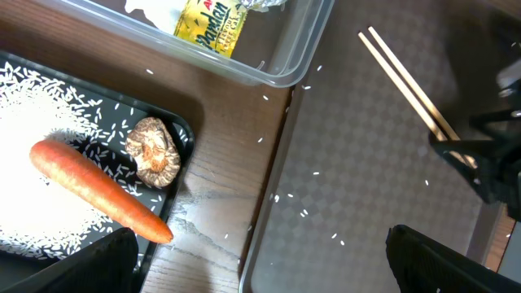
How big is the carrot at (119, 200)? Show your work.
Real span: about 13.2 cm
Edges: (34, 145), (173, 235)
Span in pixels = sqrt((173 - 34)^2 + (235 - 145)^2) = 166 px
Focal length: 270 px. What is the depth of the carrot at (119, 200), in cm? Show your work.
Distance from the camera = focal length * real span / span in pixels = 270 * 13.2 / 166 = 21.5 cm
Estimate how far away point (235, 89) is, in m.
0.266
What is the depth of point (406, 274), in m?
0.084
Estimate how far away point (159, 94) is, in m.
0.254
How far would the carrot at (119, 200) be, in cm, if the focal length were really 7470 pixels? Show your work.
Distance from the camera = focal length * real span / span in pixels = 7470 * 13.2 / 166 = 594.0 cm
